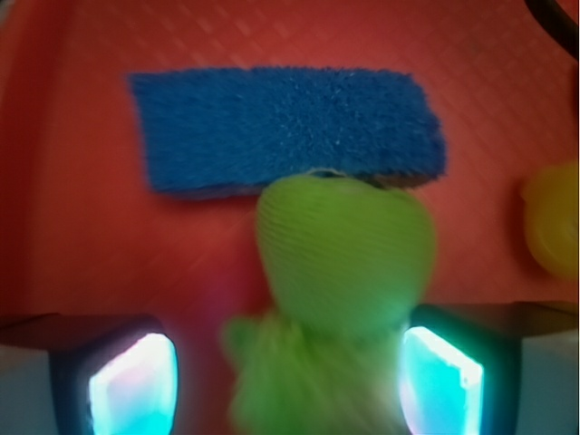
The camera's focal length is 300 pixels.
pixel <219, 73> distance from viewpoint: 2.8 inches.
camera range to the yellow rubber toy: 2.9 inches.
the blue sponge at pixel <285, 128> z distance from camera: 2.7 inches.
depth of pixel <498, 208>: 3.4 inches.
